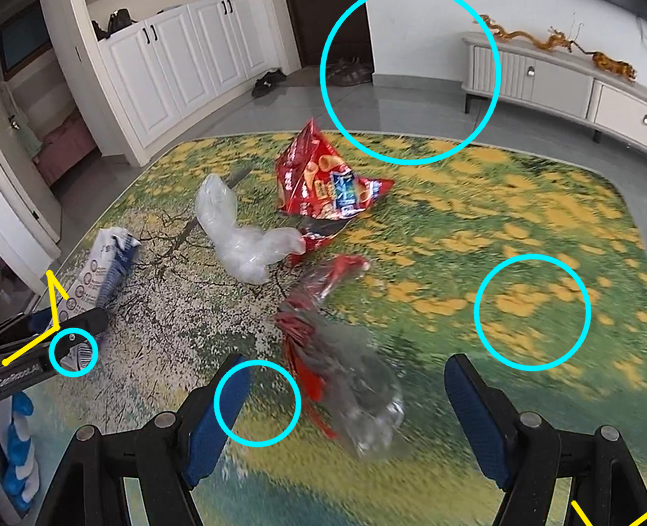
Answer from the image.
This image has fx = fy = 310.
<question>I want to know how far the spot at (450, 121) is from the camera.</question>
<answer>123.6 centimetres</answer>
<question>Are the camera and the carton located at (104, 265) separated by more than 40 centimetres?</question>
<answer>nope</answer>
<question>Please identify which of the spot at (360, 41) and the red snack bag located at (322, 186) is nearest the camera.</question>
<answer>the red snack bag located at (322, 186)</answer>
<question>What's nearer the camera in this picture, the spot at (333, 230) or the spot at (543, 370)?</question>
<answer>the spot at (543, 370)</answer>
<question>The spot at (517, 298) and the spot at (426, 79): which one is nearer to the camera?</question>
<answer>the spot at (517, 298)</answer>
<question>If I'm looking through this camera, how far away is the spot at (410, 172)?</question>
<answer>24.5 centimetres</answer>
